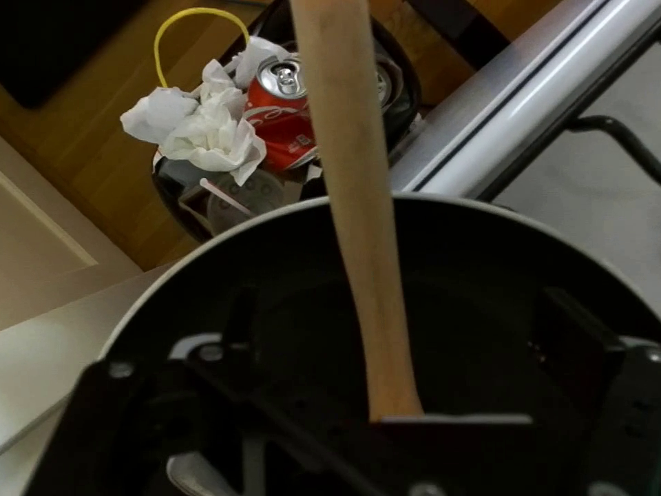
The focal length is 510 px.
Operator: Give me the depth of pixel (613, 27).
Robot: In this image, the depth of pixel (613, 27) is roughly 253 millimetres.
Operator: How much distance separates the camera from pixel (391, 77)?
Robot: From where the picture was taken, pixel (391, 77) is about 563 millimetres away.
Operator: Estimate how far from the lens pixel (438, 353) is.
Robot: Measured from the camera, pixel (438, 353) is 235 millimetres away.
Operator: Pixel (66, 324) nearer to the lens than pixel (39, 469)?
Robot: No.
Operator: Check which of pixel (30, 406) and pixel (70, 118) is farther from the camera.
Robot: Measured from the camera, the farther of pixel (30, 406) and pixel (70, 118) is pixel (70, 118).
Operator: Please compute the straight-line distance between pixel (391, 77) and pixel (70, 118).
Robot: In the real scene, pixel (391, 77) and pixel (70, 118) are separated by 887 millimetres, point to point.
